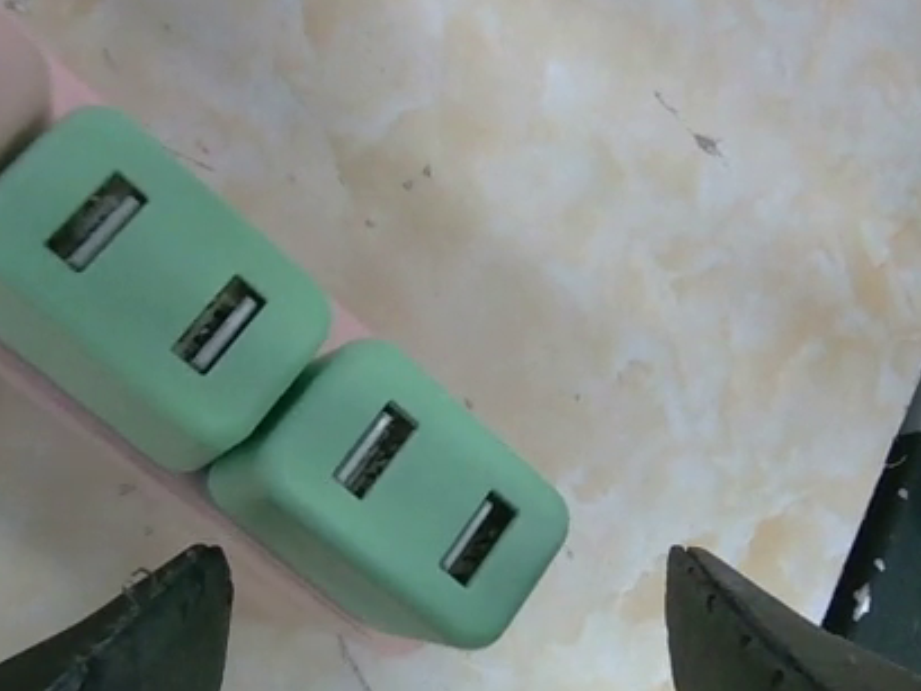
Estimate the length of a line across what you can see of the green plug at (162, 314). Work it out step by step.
True span: about 4.0 cm
Endpoints: (2, 173), (269, 408)
Apparent span = sqrt((269 - 2)^2 + (408 - 173)^2) = 356 px
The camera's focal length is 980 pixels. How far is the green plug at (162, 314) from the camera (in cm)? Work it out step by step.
Depth = focal length * true span / apparent span = 980 * 4.0 / 356 = 11.0 cm
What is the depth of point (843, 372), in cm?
24.8
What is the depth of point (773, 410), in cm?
23.9
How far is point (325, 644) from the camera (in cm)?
19.2
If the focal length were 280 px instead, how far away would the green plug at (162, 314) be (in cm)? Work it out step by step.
Depth = focal length * true span / apparent span = 280 * 4.0 / 356 = 3.1 cm
